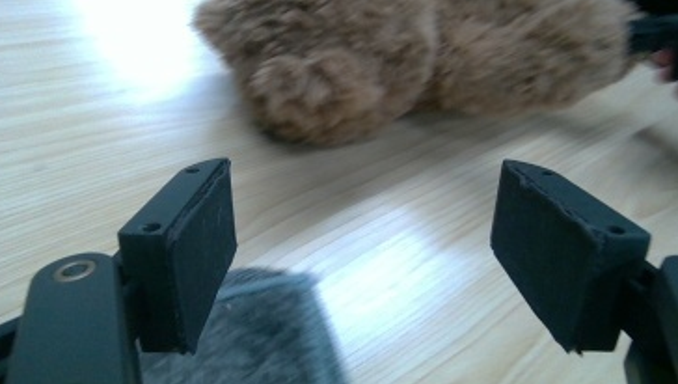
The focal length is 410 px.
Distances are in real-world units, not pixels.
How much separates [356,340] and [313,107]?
0.129 metres

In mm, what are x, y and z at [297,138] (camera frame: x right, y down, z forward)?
(-28, -35, 269)

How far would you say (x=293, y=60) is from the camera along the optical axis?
0.226 metres

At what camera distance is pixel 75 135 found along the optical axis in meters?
0.240

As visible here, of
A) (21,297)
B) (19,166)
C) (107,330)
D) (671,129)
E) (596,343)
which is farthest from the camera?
(671,129)

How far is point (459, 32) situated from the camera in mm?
266

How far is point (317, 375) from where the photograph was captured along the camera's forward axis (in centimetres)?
16.9

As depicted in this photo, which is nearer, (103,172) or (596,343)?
(596,343)

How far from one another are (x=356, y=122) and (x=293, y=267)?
100mm

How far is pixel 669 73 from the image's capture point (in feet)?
1.014

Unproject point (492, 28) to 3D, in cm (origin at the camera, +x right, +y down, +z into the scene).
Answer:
(10.1, -10.7, 26.5)

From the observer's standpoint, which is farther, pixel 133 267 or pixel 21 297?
pixel 21 297

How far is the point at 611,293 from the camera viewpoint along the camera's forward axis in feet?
0.244

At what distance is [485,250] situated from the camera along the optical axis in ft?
0.795

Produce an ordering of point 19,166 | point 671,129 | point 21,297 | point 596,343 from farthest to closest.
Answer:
point 671,129 → point 19,166 → point 21,297 → point 596,343

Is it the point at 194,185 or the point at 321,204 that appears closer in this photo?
the point at 194,185

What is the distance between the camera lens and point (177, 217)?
0.077 m

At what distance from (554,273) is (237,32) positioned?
20.7cm

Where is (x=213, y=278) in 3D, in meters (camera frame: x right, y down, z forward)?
(-0.029, 0.020, 0.094)

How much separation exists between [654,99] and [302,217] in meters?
0.419

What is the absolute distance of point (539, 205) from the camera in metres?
0.089

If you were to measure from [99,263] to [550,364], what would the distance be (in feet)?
0.689

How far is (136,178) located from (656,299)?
0.767 feet
